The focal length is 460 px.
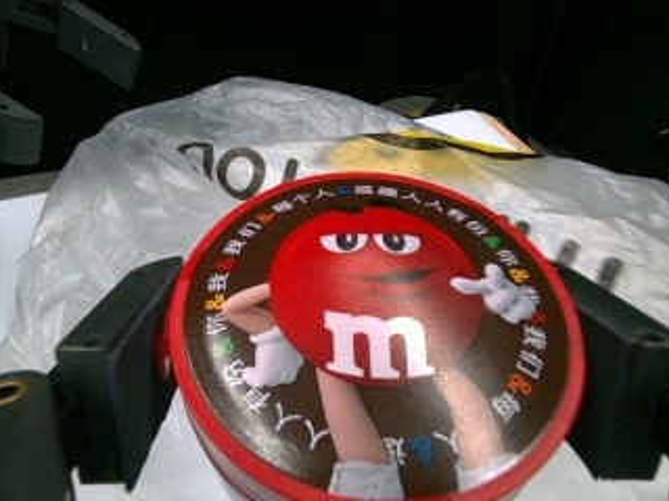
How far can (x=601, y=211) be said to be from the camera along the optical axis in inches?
7.54

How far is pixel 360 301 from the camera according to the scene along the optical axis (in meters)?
0.061

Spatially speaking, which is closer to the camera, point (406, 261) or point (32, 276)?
point (406, 261)

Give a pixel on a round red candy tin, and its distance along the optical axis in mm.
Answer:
(375, 335), 57 mm

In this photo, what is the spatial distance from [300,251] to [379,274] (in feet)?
0.039

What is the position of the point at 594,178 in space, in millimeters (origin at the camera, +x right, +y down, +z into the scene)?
(117, -33, 213)

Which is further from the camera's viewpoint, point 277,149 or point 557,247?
point 277,149

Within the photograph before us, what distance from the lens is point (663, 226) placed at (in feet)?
0.660

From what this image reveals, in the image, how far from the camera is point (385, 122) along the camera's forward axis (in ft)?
0.982

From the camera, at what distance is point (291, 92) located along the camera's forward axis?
292mm

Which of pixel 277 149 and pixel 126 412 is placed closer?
pixel 126 412

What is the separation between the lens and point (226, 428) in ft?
0.164

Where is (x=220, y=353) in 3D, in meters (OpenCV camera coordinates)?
(-0.014, 0.013, 0.055)

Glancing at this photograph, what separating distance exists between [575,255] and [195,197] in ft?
0.649

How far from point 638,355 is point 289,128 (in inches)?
9.63

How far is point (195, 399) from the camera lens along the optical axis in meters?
0.052

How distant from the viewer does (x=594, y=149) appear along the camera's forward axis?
59.27 inches
